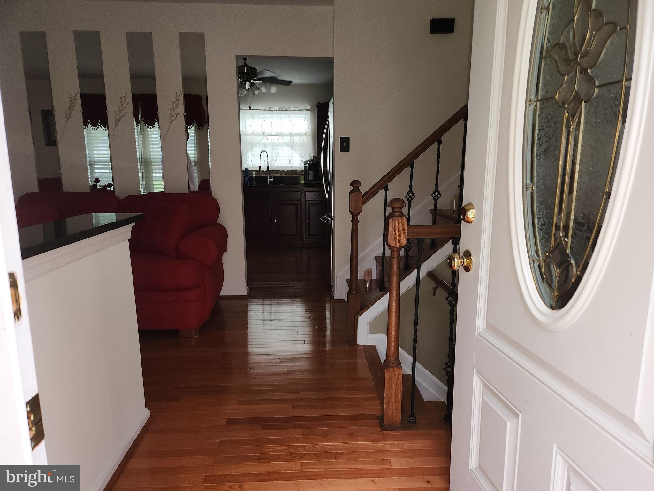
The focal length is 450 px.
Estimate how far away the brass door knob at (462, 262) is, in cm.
133.9
